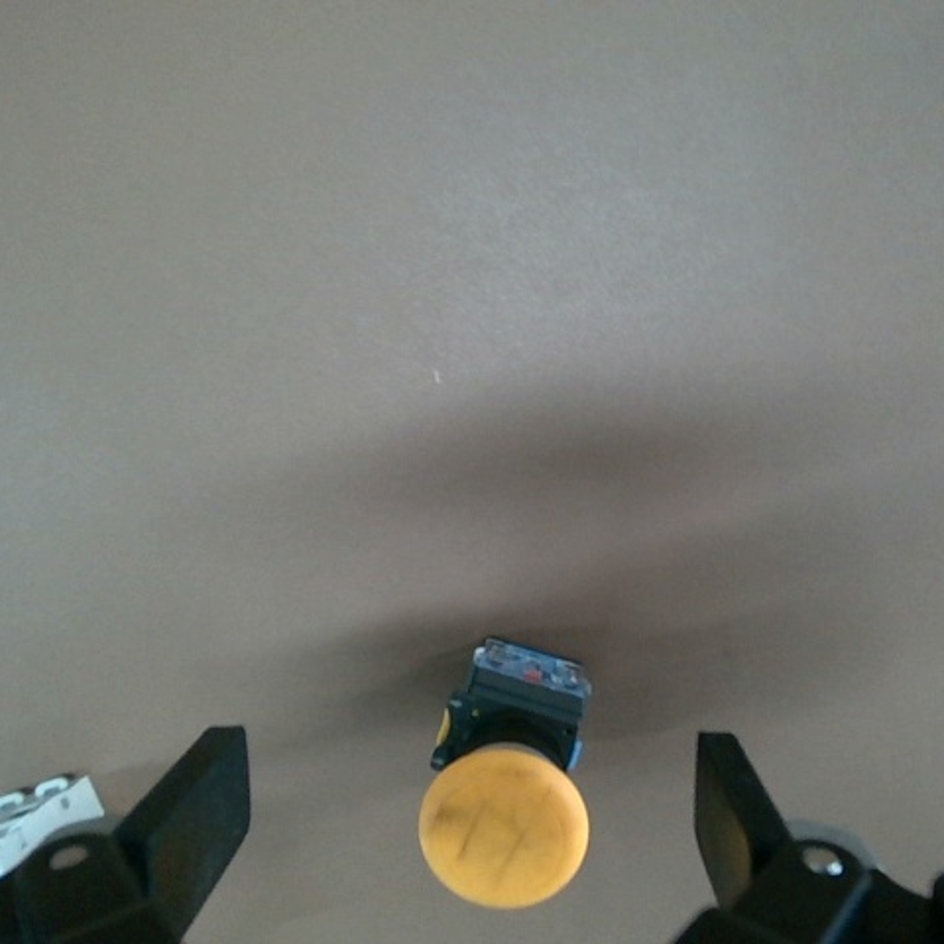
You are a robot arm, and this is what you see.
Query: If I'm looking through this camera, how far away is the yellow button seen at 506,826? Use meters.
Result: The yellow button seen at 506,826 has a depth from the camera of 0.169 meters.
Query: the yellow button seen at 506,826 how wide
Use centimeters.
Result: The yellow button seen at 506,826 measures 3.8 centimeters across.
